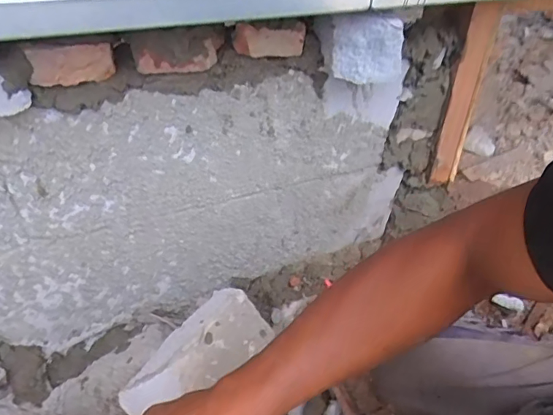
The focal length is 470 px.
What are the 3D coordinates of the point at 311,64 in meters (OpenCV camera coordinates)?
(0.048, -0.190, 0.622)

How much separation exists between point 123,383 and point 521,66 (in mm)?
1570

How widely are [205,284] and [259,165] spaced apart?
0.809ft

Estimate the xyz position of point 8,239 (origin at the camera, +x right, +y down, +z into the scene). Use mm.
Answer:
(-336, 39, 639)

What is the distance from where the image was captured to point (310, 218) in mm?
825

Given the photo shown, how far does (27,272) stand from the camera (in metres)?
0.683

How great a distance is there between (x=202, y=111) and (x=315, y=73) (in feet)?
0.522

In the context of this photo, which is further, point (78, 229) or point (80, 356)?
point (80, 356)

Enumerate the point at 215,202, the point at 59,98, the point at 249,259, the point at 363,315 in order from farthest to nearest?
the point at 249,259, the point at 215,202, the point at 59,98, the point at 363,315

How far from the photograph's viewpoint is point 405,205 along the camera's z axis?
0.897 meters

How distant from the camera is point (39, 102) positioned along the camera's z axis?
536 mm

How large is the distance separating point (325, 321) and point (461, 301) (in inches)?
4.24

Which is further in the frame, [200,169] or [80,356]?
[80,356]

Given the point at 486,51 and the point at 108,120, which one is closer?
the point at 108,120

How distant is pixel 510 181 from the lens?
1.126 m

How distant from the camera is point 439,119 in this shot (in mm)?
771

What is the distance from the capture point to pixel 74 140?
1.909ft

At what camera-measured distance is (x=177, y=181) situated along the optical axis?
0.673 m

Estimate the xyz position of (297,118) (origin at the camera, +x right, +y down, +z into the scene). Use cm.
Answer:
(3.2, -12.7, 67.2)

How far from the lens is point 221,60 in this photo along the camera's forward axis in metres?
0.571

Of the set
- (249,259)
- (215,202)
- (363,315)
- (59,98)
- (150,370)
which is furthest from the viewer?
(249,259)

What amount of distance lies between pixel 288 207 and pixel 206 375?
0.945 feet

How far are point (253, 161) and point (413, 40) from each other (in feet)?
0.946
